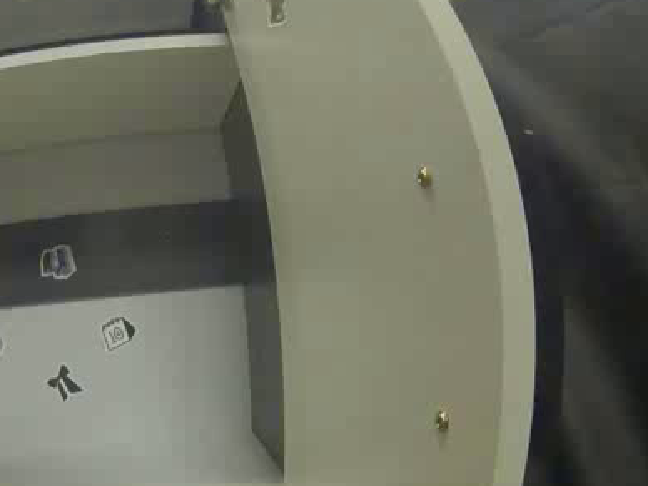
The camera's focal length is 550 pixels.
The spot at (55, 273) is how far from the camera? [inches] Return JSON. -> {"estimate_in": 23.9}
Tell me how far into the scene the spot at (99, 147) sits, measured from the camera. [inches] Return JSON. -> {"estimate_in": 25.8}
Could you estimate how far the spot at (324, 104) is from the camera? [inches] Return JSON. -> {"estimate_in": 10.4}
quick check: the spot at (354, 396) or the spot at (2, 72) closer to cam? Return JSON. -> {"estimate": "spot at (354, 396)"}
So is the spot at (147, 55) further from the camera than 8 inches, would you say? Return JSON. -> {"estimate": true}
